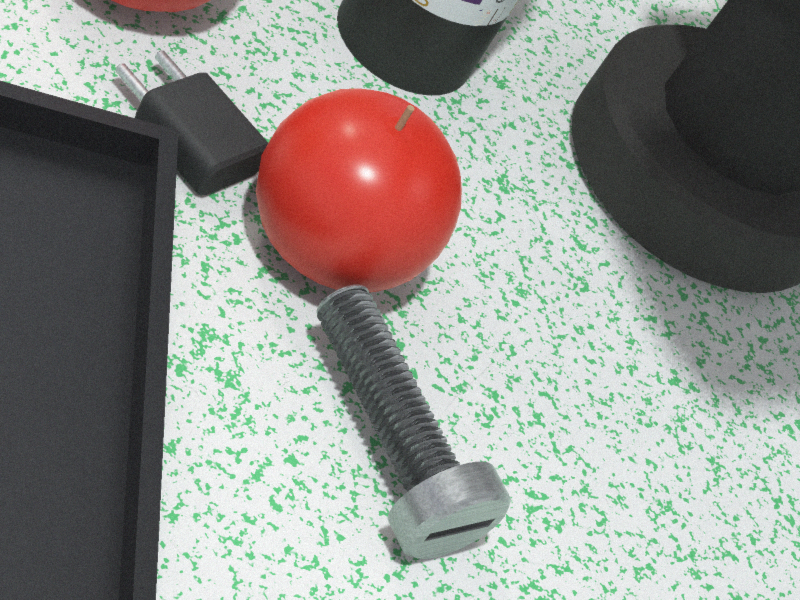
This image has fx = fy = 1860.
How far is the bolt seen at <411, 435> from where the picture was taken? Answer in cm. 59.3
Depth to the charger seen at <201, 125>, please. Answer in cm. 65.2
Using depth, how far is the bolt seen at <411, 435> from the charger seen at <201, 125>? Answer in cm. 14.0
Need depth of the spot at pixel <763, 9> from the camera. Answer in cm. 69.6
